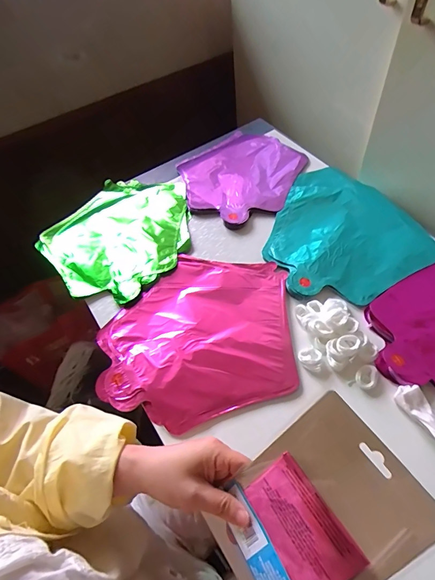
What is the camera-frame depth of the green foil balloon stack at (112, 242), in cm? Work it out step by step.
Edge pixels: (64, 284), (185, 186)
Physical size across the view ≈ 25.8 cm
Size in pixels = √((185 − 64)² + (284 − 186)²) = 156 px
Focal length ≈ 360 px
Depth = focal length × physical size ÷ size in pixels = 360 × 25.8 ÷ 156 = 59.5 cm
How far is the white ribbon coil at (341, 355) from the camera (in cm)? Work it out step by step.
Edge pixels: (342, 335), (342, 370)
Physical size across the view ≈ 4.2 cm
Size in pixels = 370 − 335 = 35 px
Depth = focal length × physical size ÷ size in pixels = 360 × 4.2 ÷ 35 = 43.2 cm
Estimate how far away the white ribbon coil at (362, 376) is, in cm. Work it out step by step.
Edge pixels: (348, 381), (378, 381)
Physical size across the view ≈ 3.5 cm
Size in pixels = 378 − 348 = 30 px
Depth = focal length × physical size ÷ size in pixels = 360 × 3.5 ÷ 30 = 42.0 cm
